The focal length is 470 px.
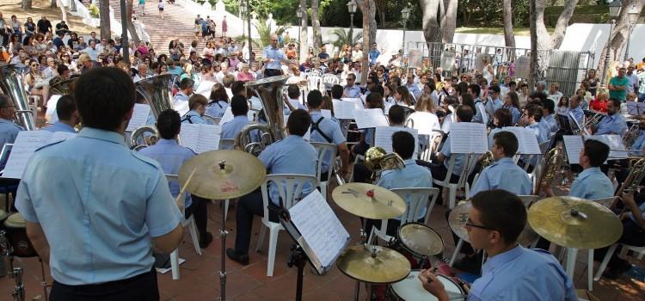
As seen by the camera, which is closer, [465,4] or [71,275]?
[71,275]

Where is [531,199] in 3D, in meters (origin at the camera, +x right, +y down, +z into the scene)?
(1.74, 0.41, 3.93)

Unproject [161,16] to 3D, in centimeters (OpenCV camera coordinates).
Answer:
(-1006, -834, 2944)

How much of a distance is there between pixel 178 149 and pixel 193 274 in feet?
3.67

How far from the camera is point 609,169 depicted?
657 centimetres

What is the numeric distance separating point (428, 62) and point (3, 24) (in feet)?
57.1

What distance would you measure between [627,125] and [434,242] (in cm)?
704

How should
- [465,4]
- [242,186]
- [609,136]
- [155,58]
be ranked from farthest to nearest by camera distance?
[465,4] → [155,58] → [609,136] → [242,186]

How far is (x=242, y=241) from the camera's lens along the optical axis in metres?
4.41

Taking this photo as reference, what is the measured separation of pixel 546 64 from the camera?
17125mm

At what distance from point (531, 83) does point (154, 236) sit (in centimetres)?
991

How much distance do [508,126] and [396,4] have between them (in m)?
31.4

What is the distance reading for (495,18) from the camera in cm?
3372

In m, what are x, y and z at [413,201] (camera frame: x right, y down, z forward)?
(0.77, 0.43, 3.99)

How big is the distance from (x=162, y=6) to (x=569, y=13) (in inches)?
882

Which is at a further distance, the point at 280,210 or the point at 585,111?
the point at 585,111

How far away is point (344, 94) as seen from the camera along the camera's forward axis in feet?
33.6

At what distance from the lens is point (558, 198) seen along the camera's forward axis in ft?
8.90

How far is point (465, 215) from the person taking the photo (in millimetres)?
2891

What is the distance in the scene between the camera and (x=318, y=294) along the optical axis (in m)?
3.89

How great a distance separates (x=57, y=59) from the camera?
13.7 metres

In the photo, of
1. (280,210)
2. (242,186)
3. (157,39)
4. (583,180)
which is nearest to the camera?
(280,210)
